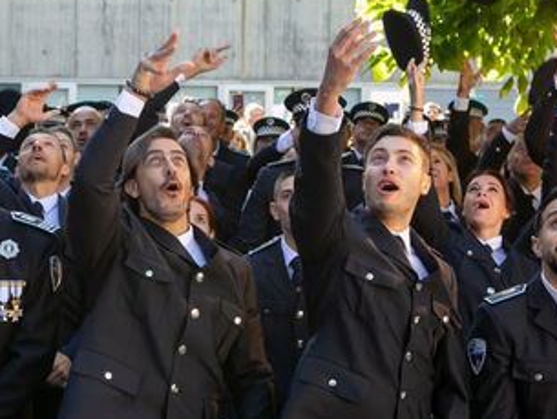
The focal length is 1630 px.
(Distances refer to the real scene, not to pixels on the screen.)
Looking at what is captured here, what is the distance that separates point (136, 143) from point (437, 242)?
1.90 metres

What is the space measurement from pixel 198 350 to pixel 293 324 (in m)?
1.66

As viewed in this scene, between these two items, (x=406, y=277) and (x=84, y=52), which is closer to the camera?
(x=406, y=277)

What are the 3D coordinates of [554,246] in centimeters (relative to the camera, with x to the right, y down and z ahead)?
(107, 14, 641)

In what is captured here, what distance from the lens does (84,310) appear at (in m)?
6.08

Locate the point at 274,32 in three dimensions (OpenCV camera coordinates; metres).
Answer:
(-0.06, -2.89, 26.55)

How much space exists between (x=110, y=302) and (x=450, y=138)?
18.2 feet

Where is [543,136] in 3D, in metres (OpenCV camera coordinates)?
(1.36, -0.38, 8.47)

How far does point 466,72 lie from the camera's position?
10949 millimetres

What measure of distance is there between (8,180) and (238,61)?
59.0 ft

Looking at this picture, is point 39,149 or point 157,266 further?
point 39,149

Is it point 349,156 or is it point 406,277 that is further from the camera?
point 349,156

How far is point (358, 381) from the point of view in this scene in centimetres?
582

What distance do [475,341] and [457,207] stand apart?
2580 millimetres

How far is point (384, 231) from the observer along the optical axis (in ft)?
19.8

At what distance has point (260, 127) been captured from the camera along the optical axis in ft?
43.5

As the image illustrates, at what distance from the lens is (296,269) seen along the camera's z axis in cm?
763

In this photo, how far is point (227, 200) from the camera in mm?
10999

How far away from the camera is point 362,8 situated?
45.6ft

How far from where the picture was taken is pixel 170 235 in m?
5.99

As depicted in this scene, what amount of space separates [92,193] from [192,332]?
67 centimetres

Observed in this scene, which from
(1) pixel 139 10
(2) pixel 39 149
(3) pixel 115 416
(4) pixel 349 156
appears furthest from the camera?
(1) pixel 139 10

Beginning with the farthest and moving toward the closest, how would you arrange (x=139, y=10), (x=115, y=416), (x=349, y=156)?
1. (x=139, y=10)
2. (x=349, y=156)
3. (x=115, y=416)
